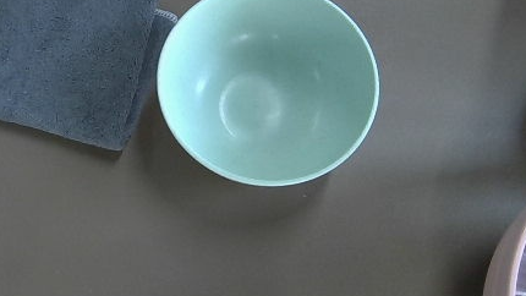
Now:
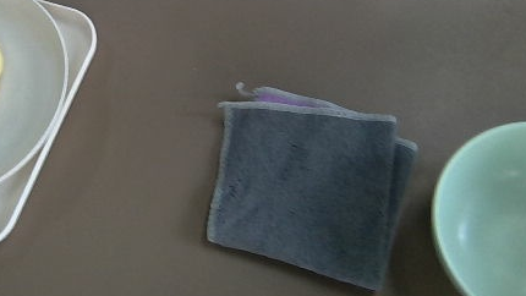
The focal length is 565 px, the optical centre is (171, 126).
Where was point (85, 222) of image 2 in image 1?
out of view
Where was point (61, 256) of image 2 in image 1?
out of view
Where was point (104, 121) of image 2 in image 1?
out of view
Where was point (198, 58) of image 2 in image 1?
out of view
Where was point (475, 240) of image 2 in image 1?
[212, 100]
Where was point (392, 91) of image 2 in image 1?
out of view
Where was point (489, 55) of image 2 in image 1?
out of view
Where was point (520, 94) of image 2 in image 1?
out of view
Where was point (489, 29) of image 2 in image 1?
out of view
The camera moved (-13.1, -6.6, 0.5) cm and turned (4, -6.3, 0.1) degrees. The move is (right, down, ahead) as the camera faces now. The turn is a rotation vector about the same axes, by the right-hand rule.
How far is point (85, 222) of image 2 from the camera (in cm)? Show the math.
Match in image 1: out of view, so can't triangulate
Estimated depth ≈ 43.3 cm
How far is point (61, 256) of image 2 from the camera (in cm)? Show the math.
Match in image 1: out of view, so can't triangulate
Estimated depth ≈ 42.6 cm
